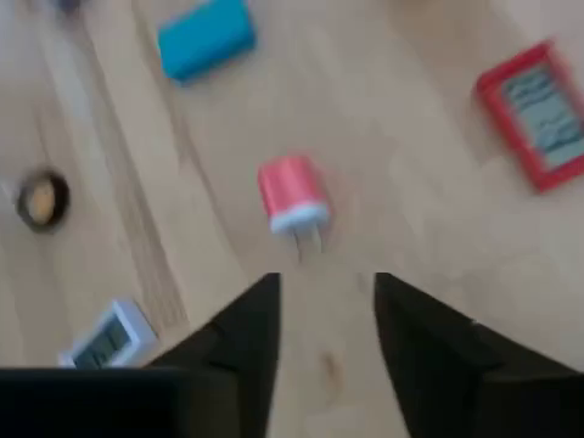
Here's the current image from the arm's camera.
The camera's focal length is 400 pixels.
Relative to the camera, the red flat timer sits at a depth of 17.4cm.
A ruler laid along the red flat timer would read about 6.0cm.
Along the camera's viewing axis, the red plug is 19.3cm out.
